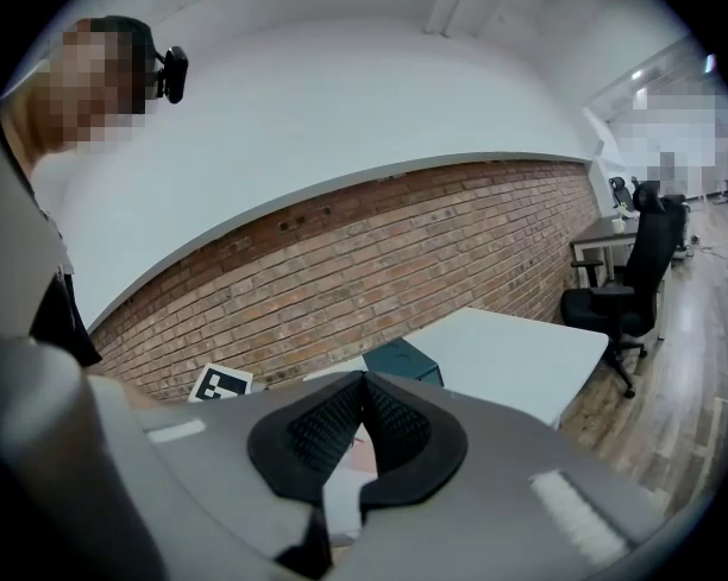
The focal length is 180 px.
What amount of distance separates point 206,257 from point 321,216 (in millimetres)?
555

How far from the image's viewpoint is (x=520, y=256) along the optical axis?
82.1cm

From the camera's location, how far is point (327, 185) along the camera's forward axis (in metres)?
0.602

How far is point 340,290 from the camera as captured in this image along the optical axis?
2.351 ft

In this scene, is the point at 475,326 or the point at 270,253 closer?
the point at 475,326

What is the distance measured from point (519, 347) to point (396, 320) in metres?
0.461

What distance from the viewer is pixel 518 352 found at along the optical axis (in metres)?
0.360

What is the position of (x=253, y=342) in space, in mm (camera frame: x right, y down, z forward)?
(-469, 225, 684)

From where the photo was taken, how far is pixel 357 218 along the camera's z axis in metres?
0.711

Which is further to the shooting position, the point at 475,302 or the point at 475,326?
the point at 475,302

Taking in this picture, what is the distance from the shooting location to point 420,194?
0.737 metres

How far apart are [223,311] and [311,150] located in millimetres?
753

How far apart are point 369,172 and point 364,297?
49.3 cm

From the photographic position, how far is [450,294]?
773 mm

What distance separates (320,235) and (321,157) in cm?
30.2

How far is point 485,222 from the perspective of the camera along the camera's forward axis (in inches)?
30.86

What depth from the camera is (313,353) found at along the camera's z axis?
71.5 centimetres

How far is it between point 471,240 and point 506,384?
2.262 ft

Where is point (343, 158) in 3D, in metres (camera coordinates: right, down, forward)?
(-0.077, -0.485, 0.566)

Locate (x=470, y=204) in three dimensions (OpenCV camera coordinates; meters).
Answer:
(0.535, -0.428, 0.769)

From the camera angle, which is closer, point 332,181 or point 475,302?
point 332,181
